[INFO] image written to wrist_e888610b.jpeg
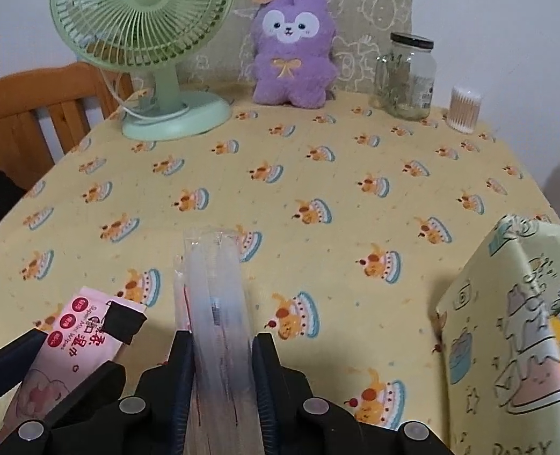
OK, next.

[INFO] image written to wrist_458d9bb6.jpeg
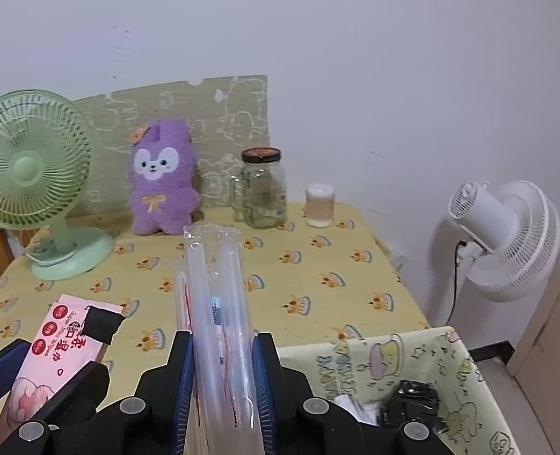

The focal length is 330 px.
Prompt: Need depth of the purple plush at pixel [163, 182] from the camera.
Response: 57 cm.

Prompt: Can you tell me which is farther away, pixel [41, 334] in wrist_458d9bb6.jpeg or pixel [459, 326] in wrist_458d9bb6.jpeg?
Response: Pixel [459, 326] in wrist_458d9bb6.jpeg.

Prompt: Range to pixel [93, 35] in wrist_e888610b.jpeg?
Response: 28 cm.

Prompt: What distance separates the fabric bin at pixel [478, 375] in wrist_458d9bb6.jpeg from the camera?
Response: 20 cm.

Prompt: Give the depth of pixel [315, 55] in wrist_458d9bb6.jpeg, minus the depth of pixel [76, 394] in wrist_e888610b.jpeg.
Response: 51 cm.

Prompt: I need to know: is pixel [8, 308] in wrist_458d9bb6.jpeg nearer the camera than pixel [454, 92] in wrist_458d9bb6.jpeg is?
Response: Yes.

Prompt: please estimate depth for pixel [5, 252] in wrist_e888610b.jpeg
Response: 25 cm.

